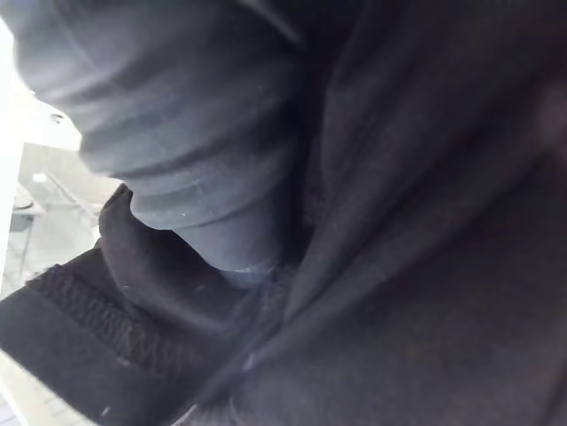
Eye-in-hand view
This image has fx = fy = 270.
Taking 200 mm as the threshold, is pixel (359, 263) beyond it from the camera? no
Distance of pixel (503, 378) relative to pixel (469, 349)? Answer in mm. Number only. 9
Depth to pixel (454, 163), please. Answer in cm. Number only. 7.4
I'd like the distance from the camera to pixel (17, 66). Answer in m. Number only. 0.062
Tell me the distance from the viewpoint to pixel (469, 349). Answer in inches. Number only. 2.8
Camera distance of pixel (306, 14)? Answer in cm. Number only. 6.7
